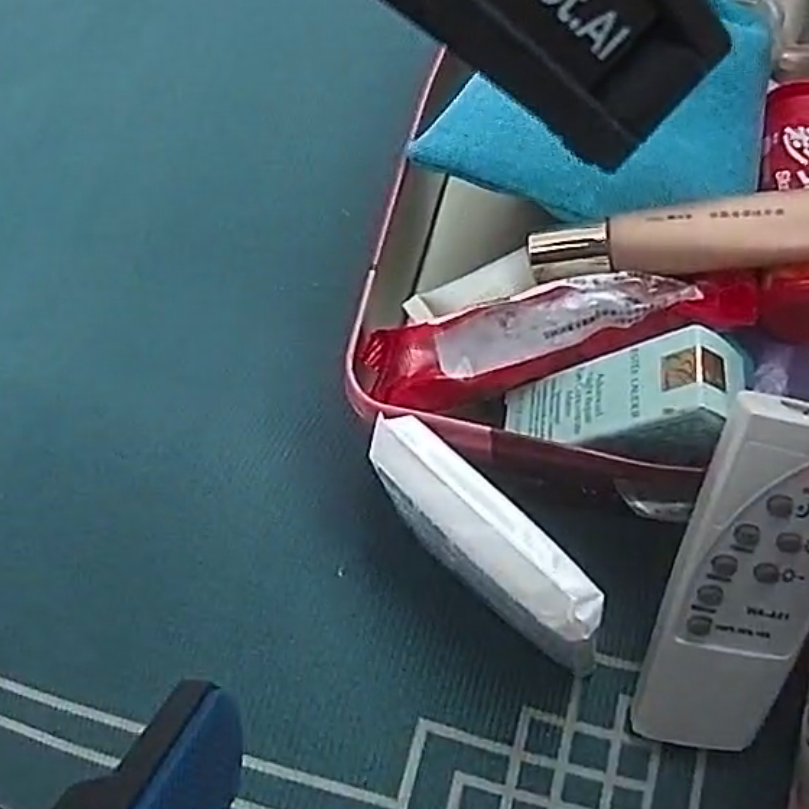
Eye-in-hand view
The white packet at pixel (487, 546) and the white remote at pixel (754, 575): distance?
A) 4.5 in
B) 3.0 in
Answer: B
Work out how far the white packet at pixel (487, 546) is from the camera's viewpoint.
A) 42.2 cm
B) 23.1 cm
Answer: B
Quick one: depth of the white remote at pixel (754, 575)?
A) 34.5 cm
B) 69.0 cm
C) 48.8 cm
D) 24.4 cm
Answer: D
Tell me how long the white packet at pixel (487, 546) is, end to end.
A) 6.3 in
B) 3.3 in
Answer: B
